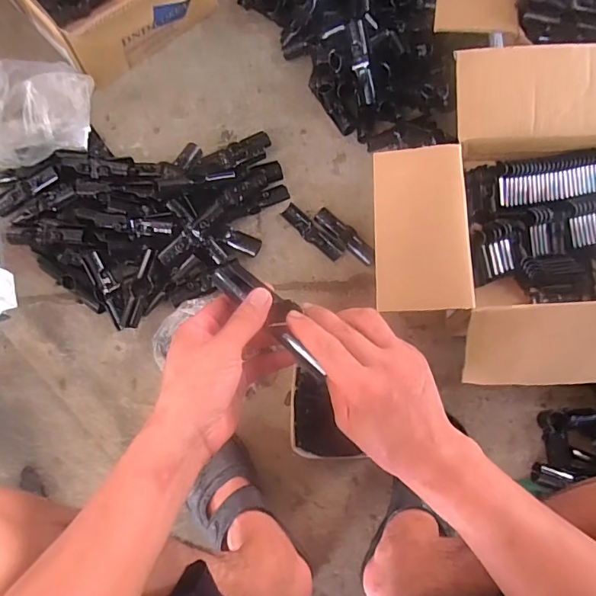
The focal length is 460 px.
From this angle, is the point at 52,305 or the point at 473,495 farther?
the point at 52,305

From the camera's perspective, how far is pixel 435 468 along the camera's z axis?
341mm

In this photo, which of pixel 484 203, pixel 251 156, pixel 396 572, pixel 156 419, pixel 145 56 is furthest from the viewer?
pixel 145 56

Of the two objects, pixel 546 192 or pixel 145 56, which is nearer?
pixel 546 192

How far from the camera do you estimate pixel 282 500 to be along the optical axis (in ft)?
2.33

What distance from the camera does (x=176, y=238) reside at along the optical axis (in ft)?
2.46

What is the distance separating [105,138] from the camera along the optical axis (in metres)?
0.86

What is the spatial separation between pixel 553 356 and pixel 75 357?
2.439ft

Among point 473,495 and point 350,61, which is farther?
point 350,61

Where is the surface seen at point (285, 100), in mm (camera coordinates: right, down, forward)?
(-25, -389, 902)

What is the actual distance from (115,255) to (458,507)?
2.115 ft

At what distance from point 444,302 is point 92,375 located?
0.56 meters

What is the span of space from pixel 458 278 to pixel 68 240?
62.6 centimetres

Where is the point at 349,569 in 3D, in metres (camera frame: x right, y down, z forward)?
(0.076, 0.399, 0.674)

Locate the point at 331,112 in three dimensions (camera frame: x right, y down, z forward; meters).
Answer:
(0.064, -0.353, 0.871)

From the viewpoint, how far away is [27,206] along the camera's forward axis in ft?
2.63

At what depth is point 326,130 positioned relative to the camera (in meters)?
0.88

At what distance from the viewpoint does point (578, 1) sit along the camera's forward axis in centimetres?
76.0

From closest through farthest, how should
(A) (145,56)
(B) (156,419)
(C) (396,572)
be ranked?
(B) (156,419) → (C) (396,572) → (A) (145,56)

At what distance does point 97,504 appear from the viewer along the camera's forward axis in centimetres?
30.2

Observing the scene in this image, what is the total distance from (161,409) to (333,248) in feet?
1.72

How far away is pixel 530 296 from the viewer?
68.5 centimetres

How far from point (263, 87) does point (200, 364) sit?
73.9 centimetres
